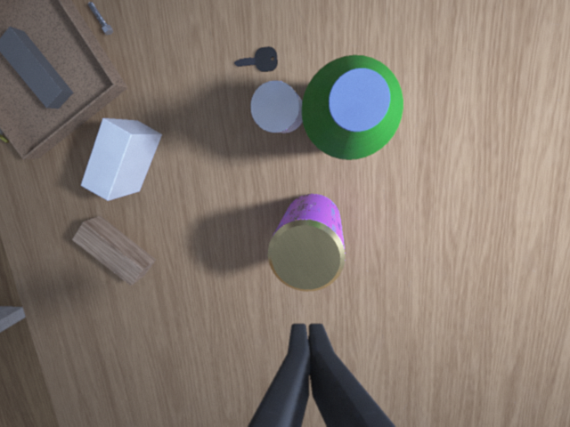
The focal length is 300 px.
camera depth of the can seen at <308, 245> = 252mm
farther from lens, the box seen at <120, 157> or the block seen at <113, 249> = the block
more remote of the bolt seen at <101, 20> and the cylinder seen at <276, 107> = the bolt
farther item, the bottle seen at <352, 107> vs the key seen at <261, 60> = the key
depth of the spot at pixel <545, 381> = 383mm
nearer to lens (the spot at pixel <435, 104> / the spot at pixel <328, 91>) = the spot at pixel <328, 91>
